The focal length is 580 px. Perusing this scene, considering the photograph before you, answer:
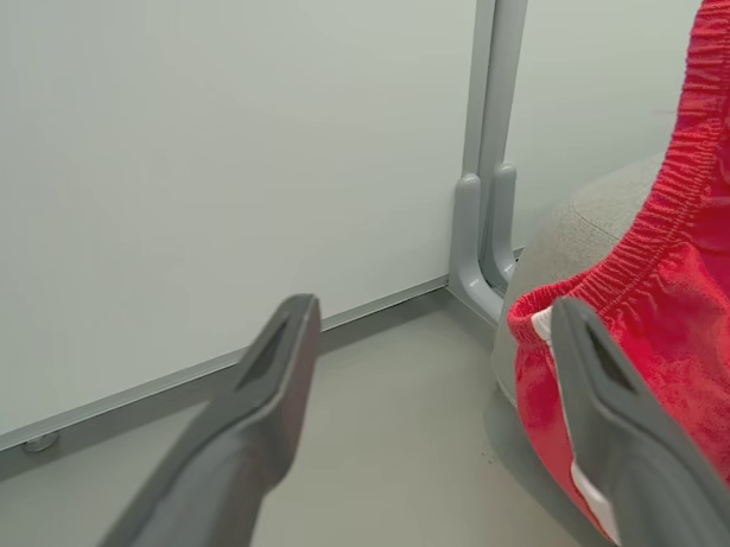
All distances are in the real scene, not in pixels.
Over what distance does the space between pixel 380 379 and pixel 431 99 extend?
1.245 ft

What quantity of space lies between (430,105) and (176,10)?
30.6 cm

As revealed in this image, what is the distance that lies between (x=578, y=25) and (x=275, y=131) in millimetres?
451

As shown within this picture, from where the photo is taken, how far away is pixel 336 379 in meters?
0.814

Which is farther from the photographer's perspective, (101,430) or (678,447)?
(101,430)

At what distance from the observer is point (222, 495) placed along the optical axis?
0.074 meters

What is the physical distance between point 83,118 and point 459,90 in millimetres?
426

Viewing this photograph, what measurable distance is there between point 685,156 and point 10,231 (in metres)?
0.550

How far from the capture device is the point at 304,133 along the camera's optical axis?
0.653 meters

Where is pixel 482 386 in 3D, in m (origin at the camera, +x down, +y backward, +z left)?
(0.159, -0.796, -0.167)

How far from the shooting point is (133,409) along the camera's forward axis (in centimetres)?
76.7

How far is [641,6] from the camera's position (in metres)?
0.828

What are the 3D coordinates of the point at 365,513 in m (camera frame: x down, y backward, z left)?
(0.271, -0.631, 0.000)

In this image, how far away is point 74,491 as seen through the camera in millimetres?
660

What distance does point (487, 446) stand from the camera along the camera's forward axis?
70.5 centimetres

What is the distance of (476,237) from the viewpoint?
839 mm

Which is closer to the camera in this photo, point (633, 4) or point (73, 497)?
point (73, 497)

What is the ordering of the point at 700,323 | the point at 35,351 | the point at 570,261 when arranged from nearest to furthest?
the point at 700,323, the point at 570,261, the point at 35,351

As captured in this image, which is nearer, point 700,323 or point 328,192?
point 700,323

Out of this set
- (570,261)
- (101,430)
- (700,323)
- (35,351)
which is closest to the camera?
(700,323)

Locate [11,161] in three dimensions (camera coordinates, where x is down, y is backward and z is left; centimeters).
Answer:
(-9.4, -52.2, 30.0)

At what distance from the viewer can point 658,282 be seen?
0.226 m
